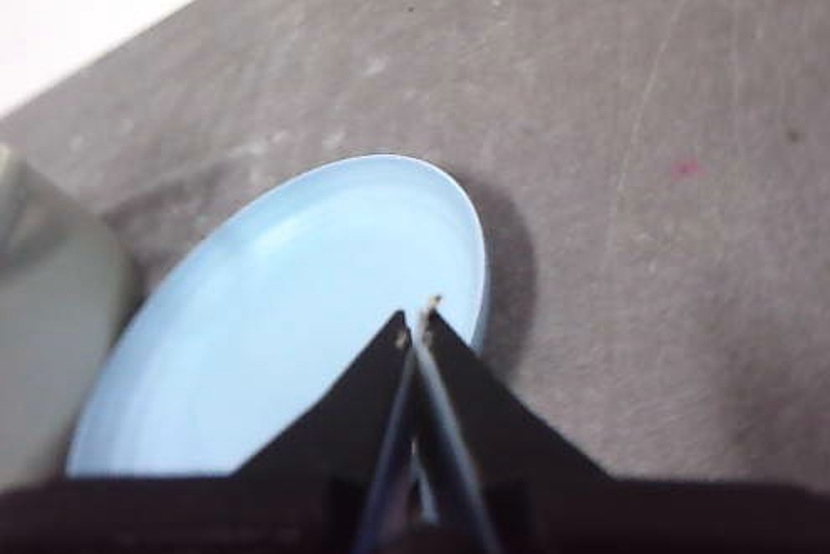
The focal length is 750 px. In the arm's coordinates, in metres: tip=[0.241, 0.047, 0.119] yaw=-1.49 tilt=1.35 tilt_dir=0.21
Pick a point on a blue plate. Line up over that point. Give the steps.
Blue plate: at (262, 316)
Going straight down, the gripper lands: below the picture
Error right in the picture ≈ -0.141 m
Error up in the picture ≈ 0.156 m
Picture right, in the arm's axes = (cos(yaw), sin(yaw)) = (cos(-1.49), sin(-1.49)) = (0.081, -0.997)
Picture up, in the arm's axes = (-sin(yaw), cos(yaw)) = (0.997, 0.081)
Move = error right × picture right + error up × picture up = -0.141 × (0.081, -0.997) + 0.156 × (0.997, 0.081) = (0.144, 0.153) m
Goal = tip + move = (0.241, 0.047) + (0.144, 0.153) = (0.385, 0.200) m
Length of the move = √(0.144² + 0.153²) = 0.210 m
Lined up already (within 0.02 m)? 0.210 ≥ 0.02, so no
